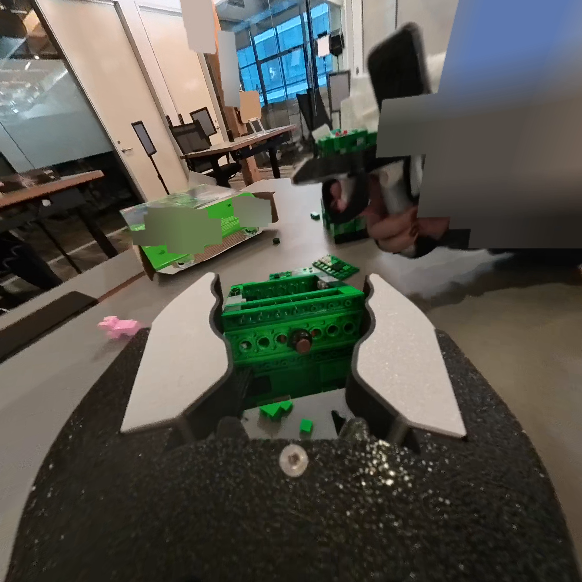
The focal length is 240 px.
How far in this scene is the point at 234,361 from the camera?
0.359 ft

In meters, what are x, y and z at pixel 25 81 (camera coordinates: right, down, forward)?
(-2.794, -2.203, 2.573)

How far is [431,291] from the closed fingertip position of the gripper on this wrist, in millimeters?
198

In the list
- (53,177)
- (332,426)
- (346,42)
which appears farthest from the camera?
(346,42)

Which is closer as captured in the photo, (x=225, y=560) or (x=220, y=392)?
(x=225, y=560)

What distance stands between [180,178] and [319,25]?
4.055 m

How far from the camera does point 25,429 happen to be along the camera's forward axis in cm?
22.3

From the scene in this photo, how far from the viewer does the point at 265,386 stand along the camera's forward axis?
115mm

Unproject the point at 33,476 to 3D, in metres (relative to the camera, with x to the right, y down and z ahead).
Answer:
(-0.198, 0.142, 0.188)

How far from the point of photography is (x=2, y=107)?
8.106ft

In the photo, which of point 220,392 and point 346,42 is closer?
point 220,392

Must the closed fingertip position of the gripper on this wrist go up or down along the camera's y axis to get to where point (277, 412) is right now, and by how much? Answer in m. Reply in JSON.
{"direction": "down", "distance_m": 0.102}

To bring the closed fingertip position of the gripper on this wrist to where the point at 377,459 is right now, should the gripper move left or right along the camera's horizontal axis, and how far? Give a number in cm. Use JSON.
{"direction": "right", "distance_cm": 1.7}

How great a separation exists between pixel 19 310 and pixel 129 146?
4082 mm

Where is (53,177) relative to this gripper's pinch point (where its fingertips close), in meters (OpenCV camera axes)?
(-1.399, -0.657, 1.292)

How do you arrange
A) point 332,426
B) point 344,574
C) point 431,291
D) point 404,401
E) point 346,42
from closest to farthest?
1. point 344,574
2. point 404,401
3. point 332,426
4. point 431,291
5. point 346,42

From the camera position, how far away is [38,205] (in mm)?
1233

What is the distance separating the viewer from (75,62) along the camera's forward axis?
9.348 feet

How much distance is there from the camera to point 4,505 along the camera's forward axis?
0.573 ft

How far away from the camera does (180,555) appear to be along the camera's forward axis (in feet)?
0.126

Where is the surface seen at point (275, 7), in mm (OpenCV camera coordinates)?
(-272, -4852, 4174)

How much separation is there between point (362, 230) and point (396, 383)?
352 mm

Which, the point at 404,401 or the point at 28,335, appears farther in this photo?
the point at 28,335

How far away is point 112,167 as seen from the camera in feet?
11.126

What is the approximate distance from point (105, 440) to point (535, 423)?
22.6 cm

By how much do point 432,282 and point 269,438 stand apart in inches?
9.31

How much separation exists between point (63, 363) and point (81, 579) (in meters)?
0.348
